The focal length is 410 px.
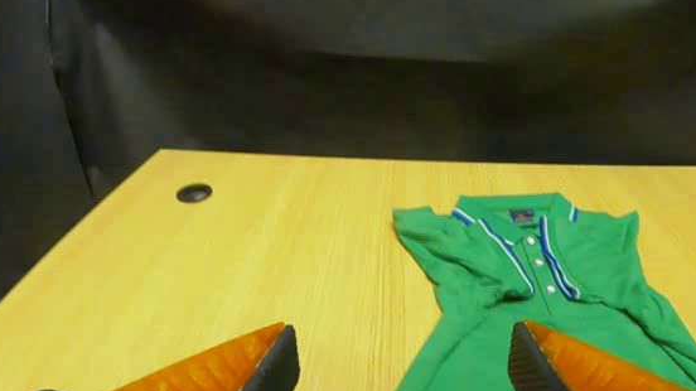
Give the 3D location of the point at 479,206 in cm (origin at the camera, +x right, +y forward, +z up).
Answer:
(15.5, 46.2, -1.8)

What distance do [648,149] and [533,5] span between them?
0.401 meters

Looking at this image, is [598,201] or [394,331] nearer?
[394,331]

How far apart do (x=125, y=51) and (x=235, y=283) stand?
54.6 centimetres

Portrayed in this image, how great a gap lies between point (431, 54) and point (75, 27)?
68.3cm

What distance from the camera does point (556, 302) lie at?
328 mm

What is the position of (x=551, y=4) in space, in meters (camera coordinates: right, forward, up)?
(0.302, 0.481, 0.317)

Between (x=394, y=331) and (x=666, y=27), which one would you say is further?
(x=666, y=27)

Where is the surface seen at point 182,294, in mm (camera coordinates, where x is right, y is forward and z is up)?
(-159, 357, -112)

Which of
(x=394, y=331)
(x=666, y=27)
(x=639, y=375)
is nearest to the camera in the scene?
(x=639, y=375)

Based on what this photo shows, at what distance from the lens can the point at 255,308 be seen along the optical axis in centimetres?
34.7

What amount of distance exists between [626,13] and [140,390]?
28.25 inches

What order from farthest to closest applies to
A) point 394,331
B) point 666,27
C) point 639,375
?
1. point 666,27
2. point 394,331
3. point 639,375

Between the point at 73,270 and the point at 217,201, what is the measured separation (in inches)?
8.24

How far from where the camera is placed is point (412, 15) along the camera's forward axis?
53.1cm

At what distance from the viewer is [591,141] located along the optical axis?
62.2cm

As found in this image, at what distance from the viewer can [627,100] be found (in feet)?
1.831

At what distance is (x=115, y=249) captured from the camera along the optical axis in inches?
15.72

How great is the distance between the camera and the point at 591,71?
1.762 ft

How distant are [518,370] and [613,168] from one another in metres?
0.575

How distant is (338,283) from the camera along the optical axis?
378mm

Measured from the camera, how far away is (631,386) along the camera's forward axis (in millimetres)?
72
